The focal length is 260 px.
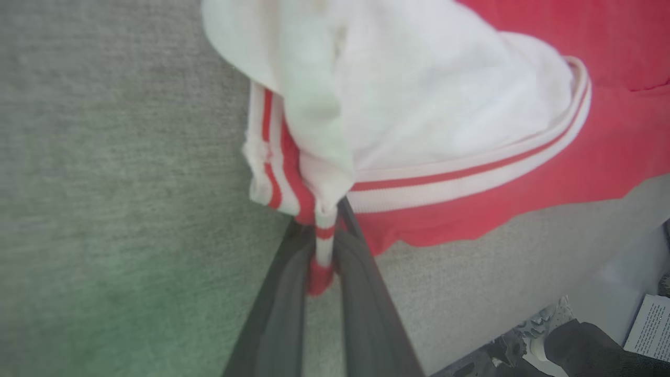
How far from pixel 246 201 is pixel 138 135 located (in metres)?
0.030

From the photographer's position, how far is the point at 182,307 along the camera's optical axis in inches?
2.81

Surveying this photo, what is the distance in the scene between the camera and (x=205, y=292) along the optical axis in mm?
73

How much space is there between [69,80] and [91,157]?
0.017m

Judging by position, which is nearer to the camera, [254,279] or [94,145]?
[94,145]

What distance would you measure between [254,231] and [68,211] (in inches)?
1.70

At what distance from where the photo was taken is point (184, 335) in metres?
0.073

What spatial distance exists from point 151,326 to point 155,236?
0.090 feet

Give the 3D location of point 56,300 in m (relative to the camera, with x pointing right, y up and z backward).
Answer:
(-0.069, -0.031, -0.059)

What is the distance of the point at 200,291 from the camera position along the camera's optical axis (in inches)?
2.84

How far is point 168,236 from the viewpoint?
6.6 centimetres

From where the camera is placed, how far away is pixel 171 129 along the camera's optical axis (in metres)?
0.061

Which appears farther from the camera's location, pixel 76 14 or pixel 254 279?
pixel 254 279

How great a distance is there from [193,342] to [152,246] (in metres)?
0.033

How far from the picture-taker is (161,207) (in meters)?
0.064

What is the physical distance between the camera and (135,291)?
6.6 centimetres

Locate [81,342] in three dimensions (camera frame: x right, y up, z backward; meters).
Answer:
(-0.067, -0.044, -0.063)

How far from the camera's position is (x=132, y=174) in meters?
0.060

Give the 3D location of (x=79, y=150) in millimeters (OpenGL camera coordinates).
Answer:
(-57, 6, -56)

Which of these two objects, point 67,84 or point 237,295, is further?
point 237,295
